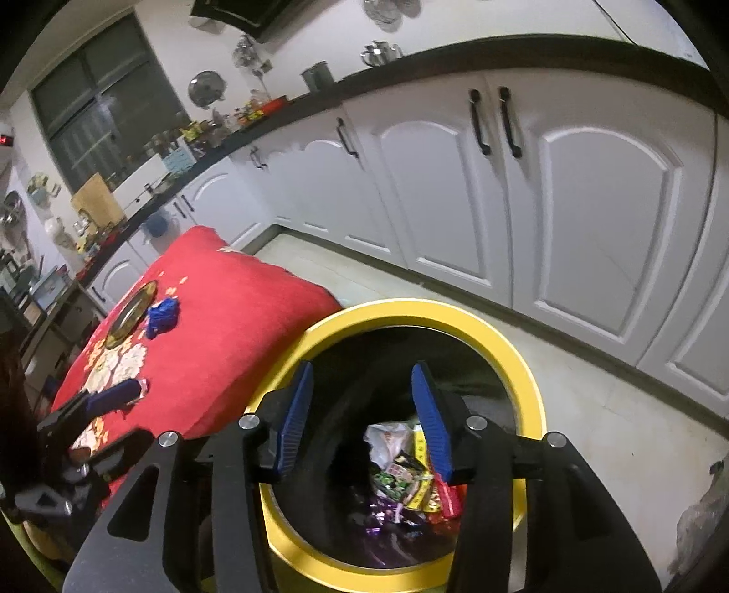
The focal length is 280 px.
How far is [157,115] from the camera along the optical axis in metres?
1.38

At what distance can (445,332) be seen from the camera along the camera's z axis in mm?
254

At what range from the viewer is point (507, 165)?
414 millimetres

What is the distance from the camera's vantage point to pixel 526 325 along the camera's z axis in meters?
0.72

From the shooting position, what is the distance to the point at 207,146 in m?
1.65

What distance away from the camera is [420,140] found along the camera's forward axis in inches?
20.49

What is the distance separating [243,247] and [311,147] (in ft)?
3.61

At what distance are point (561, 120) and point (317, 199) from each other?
954 mm

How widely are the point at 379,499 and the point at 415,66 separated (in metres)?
0.70

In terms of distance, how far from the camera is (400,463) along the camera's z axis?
1.092 feet

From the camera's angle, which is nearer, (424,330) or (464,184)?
(424,330)

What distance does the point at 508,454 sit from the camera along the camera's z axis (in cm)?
6.1

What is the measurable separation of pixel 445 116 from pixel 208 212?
155.0 centimetres

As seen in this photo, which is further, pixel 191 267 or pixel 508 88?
pixel 191 267

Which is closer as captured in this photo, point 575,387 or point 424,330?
point 424,330

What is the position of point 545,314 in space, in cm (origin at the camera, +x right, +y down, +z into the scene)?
(45.7, 3.7, 59.3)

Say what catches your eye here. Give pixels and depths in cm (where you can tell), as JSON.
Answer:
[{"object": "wrappers", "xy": [406, 470], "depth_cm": 32.5}, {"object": "clear bag", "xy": [702, 525]}, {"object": "cloth", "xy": [237, 310], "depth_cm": 30.0}, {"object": "bin", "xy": [521, 367], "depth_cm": 18.8}, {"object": "metal plate", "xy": [130, 313]}, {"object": "crumpled blue scrap", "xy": [162, 315], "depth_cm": 34.0}]

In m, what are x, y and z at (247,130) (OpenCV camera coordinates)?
(-0.541, -0.791, 1.057)
